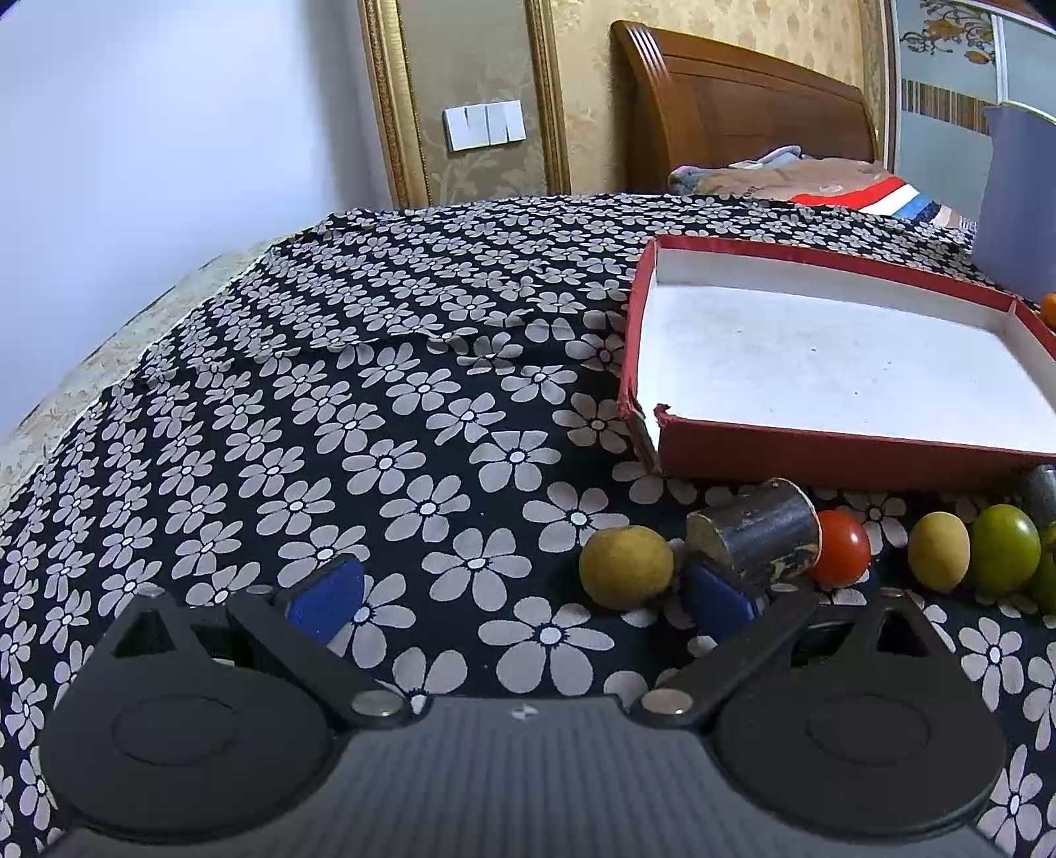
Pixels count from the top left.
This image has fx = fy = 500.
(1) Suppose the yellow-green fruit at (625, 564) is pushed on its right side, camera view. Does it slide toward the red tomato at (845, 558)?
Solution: no
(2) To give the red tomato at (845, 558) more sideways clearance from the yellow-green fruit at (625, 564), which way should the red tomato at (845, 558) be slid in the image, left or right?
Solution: right
